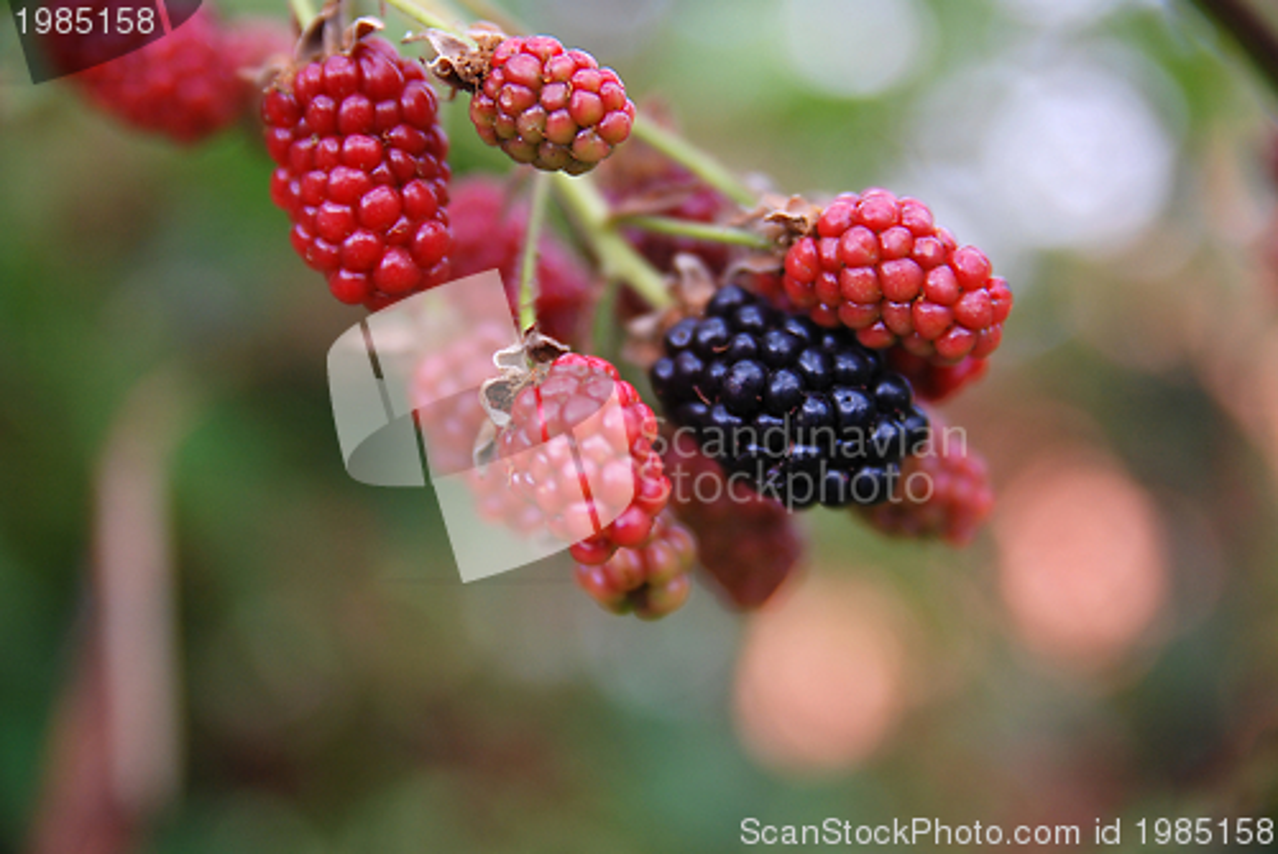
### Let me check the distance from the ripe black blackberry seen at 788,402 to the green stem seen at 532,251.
~25 millimeters

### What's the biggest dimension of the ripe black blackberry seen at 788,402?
~22 millimeters

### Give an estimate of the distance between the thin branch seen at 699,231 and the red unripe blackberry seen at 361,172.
~29 millimeters

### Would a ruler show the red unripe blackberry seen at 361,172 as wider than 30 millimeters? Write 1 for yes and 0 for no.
0

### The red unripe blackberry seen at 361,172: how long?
~20 millimeters

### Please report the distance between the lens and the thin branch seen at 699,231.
~94 millimeters

